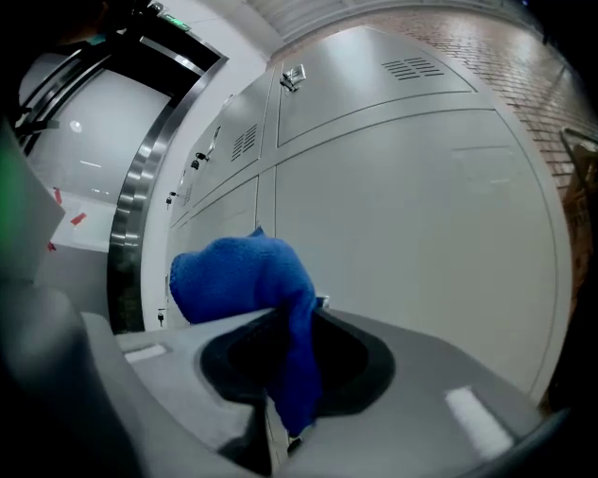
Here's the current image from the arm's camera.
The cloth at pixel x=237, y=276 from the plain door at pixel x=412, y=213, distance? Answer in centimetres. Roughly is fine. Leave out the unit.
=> 13
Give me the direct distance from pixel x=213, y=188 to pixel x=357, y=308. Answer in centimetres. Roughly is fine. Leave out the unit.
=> 32
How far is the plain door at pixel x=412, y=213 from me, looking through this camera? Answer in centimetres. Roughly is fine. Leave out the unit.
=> 9
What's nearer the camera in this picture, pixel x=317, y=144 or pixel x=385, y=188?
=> pixel x=385, y=188
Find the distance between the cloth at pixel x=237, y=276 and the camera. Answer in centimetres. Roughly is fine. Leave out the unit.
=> 9
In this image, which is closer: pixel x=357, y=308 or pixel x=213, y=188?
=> pixel x=357, y=308
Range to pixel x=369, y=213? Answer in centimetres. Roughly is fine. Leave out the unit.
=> 11
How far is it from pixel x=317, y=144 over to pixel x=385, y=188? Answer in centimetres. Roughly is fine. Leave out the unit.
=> 9
